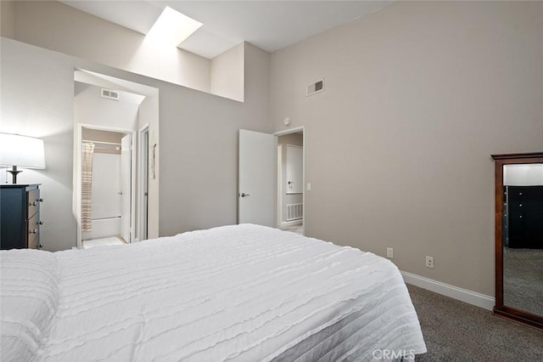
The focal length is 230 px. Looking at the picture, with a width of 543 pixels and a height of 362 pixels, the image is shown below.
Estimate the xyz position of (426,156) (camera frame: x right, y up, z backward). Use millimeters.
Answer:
(1720, 269, -2607)

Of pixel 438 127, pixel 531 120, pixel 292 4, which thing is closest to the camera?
pixel 531 120

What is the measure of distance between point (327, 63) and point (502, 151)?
2.42 metres

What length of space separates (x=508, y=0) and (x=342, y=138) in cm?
196

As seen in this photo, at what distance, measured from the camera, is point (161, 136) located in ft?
10.4

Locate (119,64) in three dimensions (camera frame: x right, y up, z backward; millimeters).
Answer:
(-2317, 1775, -3570)

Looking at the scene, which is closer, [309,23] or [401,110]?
[401,110]

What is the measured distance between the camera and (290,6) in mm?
3088

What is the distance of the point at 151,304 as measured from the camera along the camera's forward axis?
2.88 ft

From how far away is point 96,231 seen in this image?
461cm

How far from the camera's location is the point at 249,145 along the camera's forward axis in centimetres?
400

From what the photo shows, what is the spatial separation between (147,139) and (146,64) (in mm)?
1235

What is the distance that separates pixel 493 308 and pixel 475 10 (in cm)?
281

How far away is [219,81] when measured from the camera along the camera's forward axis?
4.52 m

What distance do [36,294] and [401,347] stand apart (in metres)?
1.54

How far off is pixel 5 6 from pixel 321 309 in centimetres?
425

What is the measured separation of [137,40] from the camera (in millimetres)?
3748

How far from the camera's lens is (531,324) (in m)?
1.88

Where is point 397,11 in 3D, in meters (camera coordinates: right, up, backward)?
(1.53, 2.05, -2.85)

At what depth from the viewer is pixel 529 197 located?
2.05 m

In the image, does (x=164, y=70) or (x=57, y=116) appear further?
(x=164, y=70)

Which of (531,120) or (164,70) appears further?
(164,70)

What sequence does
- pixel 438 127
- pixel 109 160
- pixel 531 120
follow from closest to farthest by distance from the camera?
pixel 531 120 → pixel 438 127 → pixel 109 160
